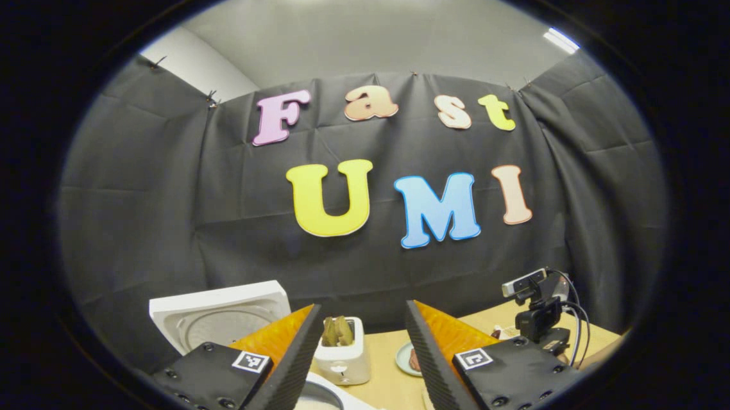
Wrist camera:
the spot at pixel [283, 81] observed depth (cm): 210.1
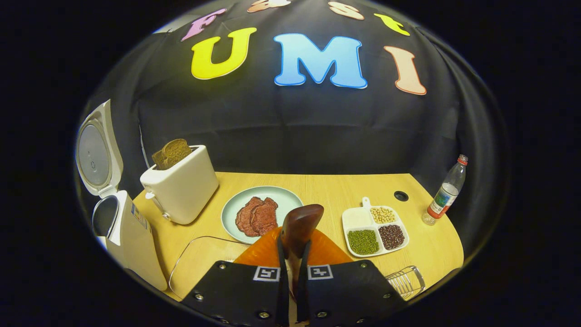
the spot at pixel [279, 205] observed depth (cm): 36.5
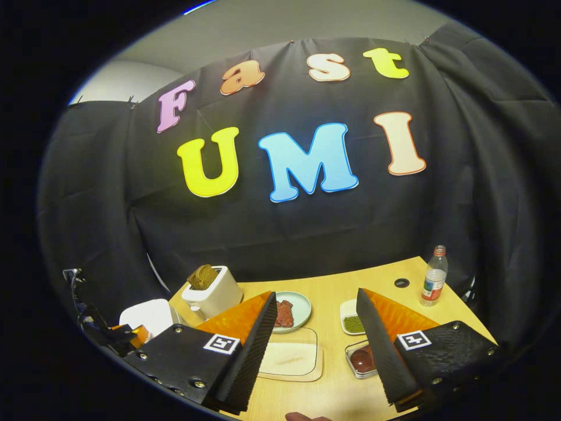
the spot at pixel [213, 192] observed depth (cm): 77.9
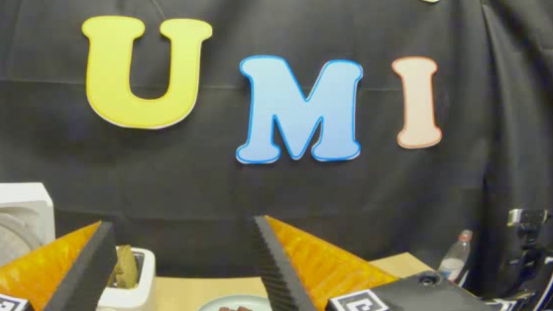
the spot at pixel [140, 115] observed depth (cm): 78.1
